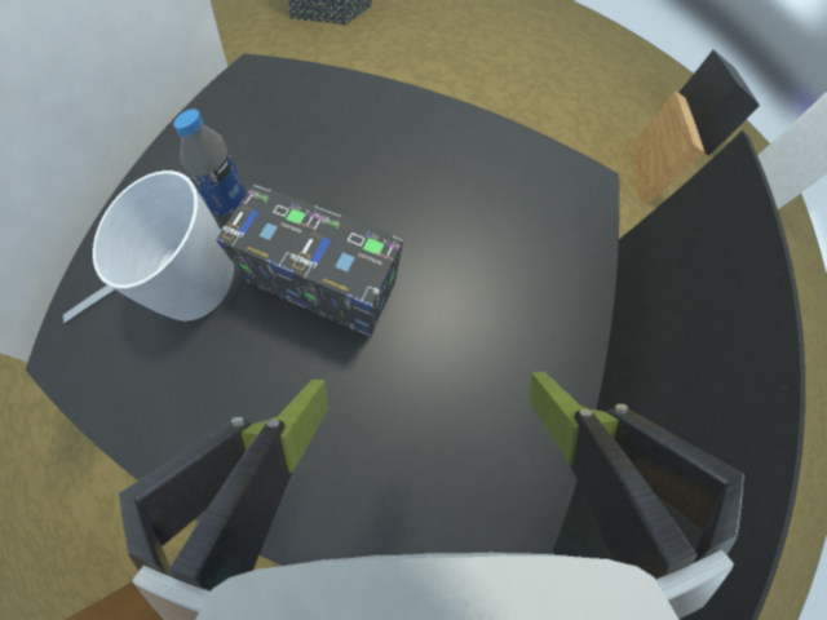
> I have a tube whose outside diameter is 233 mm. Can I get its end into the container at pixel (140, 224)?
No
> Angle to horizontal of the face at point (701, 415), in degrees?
90
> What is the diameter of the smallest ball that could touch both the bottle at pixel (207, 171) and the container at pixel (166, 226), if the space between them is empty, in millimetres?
19
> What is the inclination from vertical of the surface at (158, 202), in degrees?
1
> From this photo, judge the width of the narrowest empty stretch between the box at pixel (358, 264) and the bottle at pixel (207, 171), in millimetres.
68
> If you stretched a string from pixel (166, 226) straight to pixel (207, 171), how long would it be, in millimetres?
106
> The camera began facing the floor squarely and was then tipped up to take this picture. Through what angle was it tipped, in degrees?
19
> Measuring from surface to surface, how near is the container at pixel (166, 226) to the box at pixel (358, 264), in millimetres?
18
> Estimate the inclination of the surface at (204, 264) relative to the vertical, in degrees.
2
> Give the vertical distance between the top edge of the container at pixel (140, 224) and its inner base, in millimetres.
125
